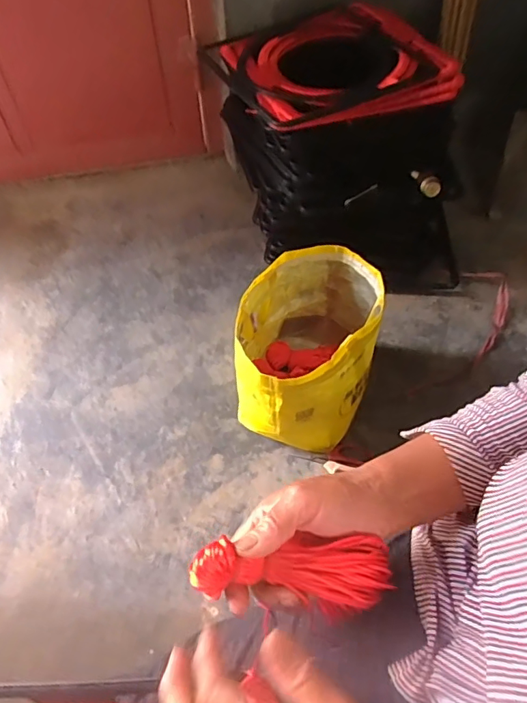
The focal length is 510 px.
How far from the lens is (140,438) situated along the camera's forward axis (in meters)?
0.908

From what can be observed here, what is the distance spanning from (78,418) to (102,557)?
25.6 cm

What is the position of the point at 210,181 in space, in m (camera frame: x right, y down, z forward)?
(-0.132, -0.424, 1.271)

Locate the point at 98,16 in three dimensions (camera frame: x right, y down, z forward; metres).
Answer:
(-0.338, -0.688, 1.048)

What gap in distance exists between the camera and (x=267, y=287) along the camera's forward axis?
81.8 cm

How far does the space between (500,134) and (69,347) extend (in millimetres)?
1209

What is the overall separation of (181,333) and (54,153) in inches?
23.29

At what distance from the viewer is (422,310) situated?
3.460ft

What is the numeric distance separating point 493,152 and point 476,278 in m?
0.542

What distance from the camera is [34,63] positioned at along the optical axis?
1093 mm

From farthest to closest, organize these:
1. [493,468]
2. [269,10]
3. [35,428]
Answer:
[269,10]
[35,428]
[493,468]

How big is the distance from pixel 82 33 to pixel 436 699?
126.1 centimetres

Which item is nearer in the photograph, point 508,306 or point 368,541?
point 368,541

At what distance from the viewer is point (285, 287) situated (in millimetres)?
872

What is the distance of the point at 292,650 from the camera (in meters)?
0.309

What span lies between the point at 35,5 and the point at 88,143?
29.2 centimetres

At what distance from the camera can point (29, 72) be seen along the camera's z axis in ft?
3.613

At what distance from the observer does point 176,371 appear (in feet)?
3.248

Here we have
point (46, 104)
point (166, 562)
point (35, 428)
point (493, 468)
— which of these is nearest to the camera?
point (493, 468)

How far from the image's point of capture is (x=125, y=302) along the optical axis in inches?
42.77

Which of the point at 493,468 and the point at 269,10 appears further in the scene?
the point at 269,10

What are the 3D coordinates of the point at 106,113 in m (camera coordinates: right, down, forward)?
(-0.368, -0.559, 1.202)

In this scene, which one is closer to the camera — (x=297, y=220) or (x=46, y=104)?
(x=297, y=220)
